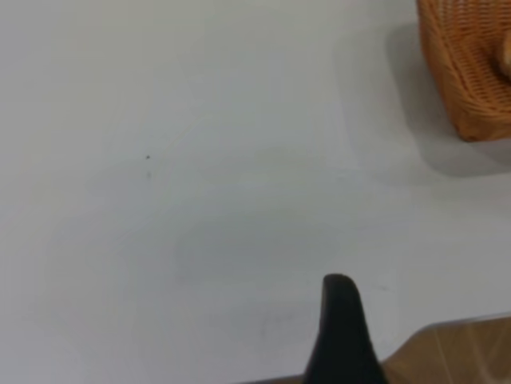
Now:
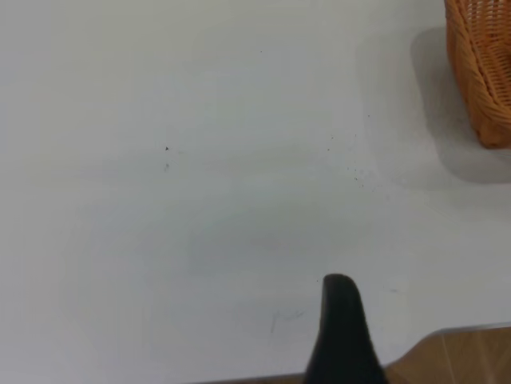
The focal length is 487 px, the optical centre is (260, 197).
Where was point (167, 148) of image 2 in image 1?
[148, 157]
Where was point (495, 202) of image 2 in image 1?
[477, 194]
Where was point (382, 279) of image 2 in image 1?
[372, 277]
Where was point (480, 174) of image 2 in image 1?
[460, 166]
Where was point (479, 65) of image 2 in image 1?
[453, 59]
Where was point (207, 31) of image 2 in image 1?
[182, 40]
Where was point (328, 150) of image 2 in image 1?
[310, 151]
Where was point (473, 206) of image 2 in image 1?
[455, 199]
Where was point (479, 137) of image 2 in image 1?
[457, 130]
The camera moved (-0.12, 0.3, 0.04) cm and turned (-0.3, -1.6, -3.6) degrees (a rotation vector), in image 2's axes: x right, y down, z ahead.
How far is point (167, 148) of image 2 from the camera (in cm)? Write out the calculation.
In image 1: (148, 157)
Lens distortion: small
Corrected for the turn = (148, 157) rotated by (0.3, 1.6, 3.6) degrees = (165, 148)
Shift in x = 165 − 167 = -2 px, too small to triangulate
Depth ≈ 50.1 cm
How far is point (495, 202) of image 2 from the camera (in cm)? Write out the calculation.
In image 1: (477, 194)
Lens distortion: small
Corrected for the turn = (477, 194) rotated by (0.3, 1.6, 3.6) degrees = (493, 206)
Shift in y = 206 − 202 = 4 px, too small to triangulate
Depth ≈ 46.2 cm
